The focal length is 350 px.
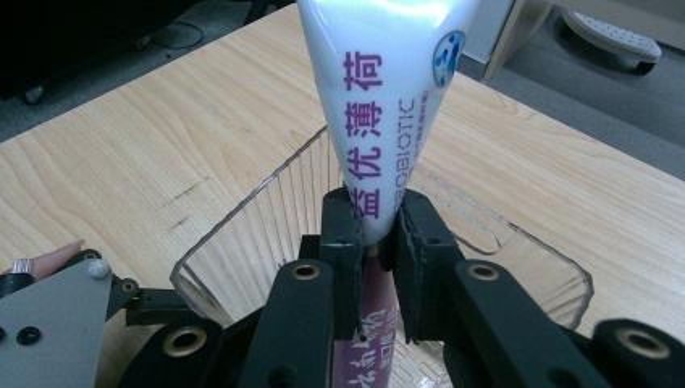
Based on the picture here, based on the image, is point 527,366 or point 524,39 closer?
point 527,366

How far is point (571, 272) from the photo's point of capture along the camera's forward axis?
112 mm

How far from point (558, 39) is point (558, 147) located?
159.1 cm

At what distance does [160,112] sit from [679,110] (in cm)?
173.1

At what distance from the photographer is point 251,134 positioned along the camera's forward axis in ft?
0.983

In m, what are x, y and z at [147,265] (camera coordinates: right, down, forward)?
(-0.125, 0.046, 0.226)

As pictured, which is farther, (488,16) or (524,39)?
(524,39)

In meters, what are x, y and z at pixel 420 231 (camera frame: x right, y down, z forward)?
(0.019, 0.009, 0.082)

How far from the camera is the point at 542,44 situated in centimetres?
151.3

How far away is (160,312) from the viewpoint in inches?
7.03

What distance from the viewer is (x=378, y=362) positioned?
0.353 feet

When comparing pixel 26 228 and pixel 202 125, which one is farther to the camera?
pixel 202 125

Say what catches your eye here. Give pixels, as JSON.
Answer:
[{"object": "toothpaste tube", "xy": [385, 97]}, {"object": "clear cup", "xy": [243, 243]}]

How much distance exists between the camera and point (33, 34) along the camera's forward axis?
1.059 meters

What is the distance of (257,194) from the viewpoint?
130 millimetres

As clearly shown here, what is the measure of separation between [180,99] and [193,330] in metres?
0.308

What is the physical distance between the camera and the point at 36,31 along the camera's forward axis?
1.059 m

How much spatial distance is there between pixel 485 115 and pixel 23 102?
1.503 metres
